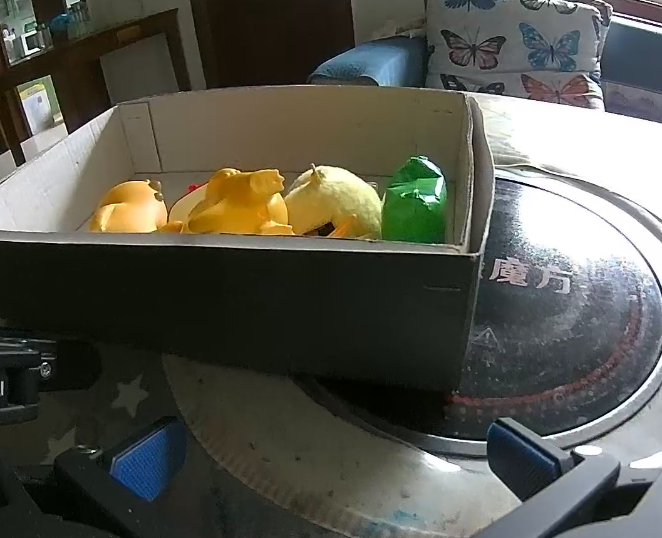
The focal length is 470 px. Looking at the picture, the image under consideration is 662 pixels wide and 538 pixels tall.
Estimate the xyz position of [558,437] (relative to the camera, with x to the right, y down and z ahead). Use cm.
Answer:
(8.9, 6.4, 15.7)

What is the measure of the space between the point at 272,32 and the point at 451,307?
2393mm

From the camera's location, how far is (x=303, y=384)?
0.191 meters

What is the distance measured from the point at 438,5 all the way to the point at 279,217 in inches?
60.45

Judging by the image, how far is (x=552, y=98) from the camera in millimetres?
1283

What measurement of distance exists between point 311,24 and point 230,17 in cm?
47.9

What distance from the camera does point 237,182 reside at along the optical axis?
0.564 feet

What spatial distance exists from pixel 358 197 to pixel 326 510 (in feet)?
0.425

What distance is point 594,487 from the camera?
68 mm

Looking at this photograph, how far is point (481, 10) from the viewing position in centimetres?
130.9

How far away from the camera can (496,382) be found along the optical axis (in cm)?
18.3

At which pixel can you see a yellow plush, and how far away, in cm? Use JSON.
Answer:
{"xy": [337, 201], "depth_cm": 20.1}

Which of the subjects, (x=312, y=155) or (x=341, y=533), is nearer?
(x=341, y=533)

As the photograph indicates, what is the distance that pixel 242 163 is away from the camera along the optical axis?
0.348m

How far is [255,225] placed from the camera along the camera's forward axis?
171 mm

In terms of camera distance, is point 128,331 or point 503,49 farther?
point 503,49

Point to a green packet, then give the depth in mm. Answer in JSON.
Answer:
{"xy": [415, 201], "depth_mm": 170}

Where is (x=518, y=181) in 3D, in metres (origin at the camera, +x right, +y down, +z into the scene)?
(0.138, -0.067, 0.323)
